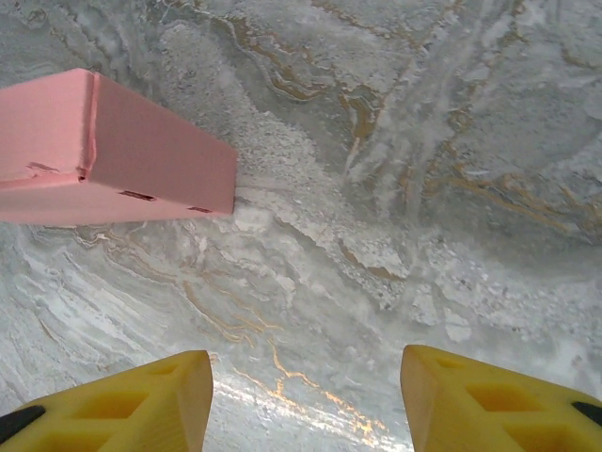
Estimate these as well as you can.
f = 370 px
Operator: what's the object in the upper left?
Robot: It's a pink box, likely cardboard, with small slots along its lower edge.
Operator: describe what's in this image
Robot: A wrist-camera view of a pink box at the left on a grey marbled surface with gold-brown veins, with two yellow gripper fingers at the bottom edge.
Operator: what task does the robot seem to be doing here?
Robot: It looks like the open gripper is approaching a box, maybe to pick it up or move it.
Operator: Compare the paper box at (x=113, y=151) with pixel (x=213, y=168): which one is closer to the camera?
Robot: the paper box at (x=113, y=151)
